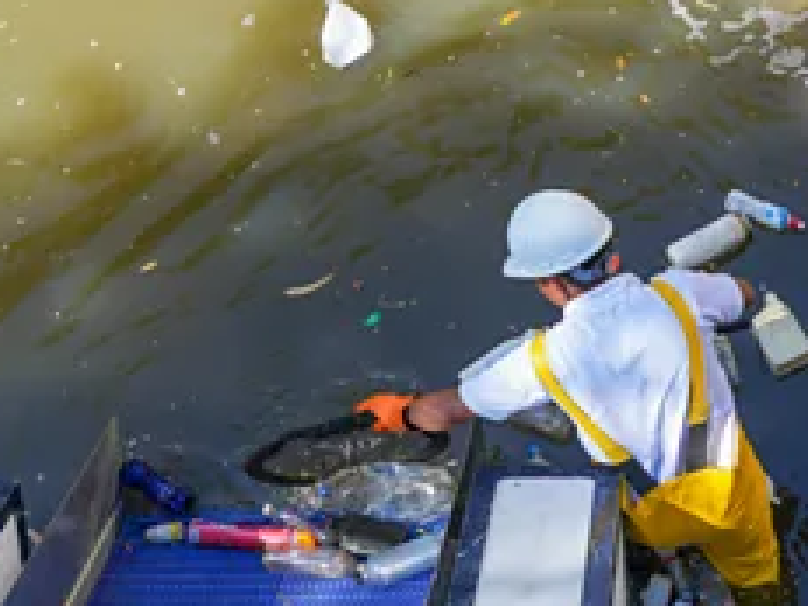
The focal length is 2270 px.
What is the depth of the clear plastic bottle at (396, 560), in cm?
533.2
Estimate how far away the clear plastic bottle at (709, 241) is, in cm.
668.4
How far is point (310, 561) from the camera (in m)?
5.45
